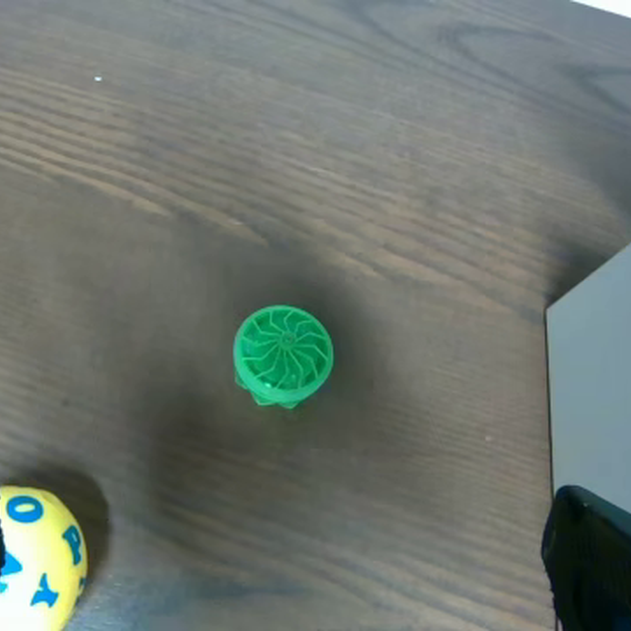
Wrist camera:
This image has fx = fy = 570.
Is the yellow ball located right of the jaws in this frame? No
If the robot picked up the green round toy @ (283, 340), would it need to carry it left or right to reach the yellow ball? left
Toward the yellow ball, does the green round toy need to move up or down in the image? down
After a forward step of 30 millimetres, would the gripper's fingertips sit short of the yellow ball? Yes
